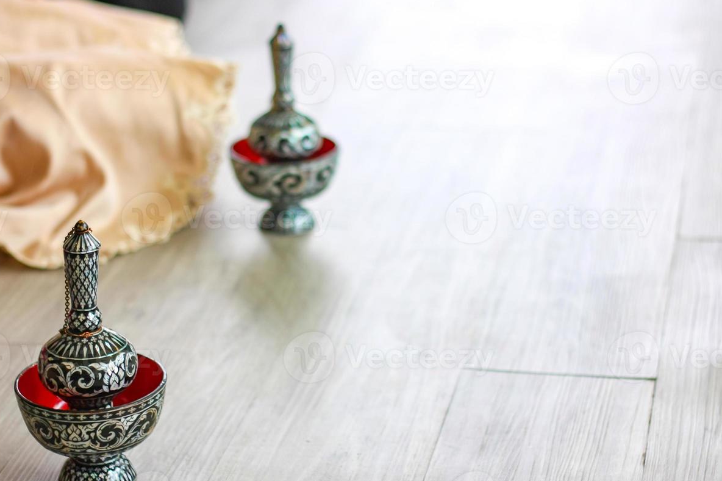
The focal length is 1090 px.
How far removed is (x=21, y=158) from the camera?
7.20ft

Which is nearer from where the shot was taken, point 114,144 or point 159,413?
point 159,413

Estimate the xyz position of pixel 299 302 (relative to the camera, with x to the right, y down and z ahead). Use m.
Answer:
(-0.11, 0.11, 1.94)

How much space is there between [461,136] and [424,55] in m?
0.66

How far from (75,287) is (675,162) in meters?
1.66

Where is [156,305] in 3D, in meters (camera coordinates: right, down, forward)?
(-0.36, 0.11, 1.93)

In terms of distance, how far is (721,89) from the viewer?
297cm

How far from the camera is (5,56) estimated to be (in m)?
2.29

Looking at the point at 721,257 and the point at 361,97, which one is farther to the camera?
the point at 361,97

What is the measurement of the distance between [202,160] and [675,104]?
4.30ft

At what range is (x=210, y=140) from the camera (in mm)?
2354

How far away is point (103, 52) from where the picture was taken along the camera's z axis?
239 centimetres

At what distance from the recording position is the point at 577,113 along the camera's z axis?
2.82 meters

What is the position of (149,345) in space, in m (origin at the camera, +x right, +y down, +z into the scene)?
(-0.35, 0.17, 1.79)

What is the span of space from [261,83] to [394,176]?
74cm

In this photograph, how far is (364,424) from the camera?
1.57 metres

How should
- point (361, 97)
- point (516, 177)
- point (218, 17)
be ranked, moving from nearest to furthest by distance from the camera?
1. point (516, 177)
2. point (361, 97)
3. point (218, 17)

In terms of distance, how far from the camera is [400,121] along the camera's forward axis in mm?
2815

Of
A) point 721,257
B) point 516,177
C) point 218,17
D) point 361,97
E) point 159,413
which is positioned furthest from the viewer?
point 218,17

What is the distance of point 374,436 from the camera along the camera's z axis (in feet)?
5.05

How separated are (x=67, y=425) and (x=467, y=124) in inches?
67.0

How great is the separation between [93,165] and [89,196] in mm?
68
